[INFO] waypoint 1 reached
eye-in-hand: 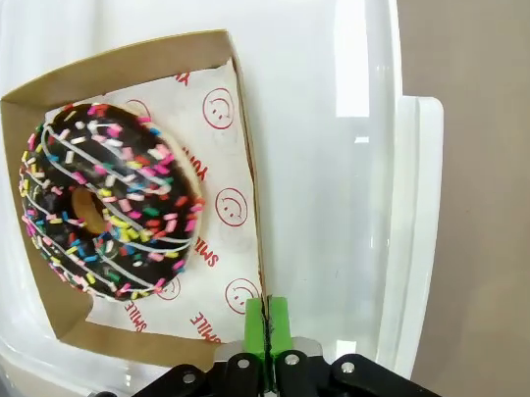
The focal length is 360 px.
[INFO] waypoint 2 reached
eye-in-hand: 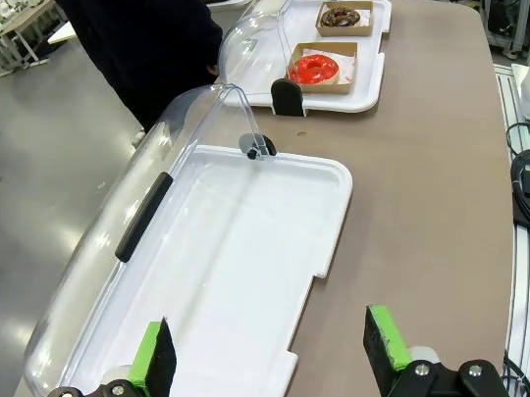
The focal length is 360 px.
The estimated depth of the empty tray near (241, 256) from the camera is 0.483 meters.
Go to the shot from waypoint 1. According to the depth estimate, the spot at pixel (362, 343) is 0.157 meters from the camera.
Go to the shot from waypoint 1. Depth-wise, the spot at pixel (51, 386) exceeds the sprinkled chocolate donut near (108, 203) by 0.104 meters.
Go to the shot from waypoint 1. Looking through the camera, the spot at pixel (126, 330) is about 0.175 meters away.
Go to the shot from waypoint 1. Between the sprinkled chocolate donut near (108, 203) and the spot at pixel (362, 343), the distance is 0.130 meters.
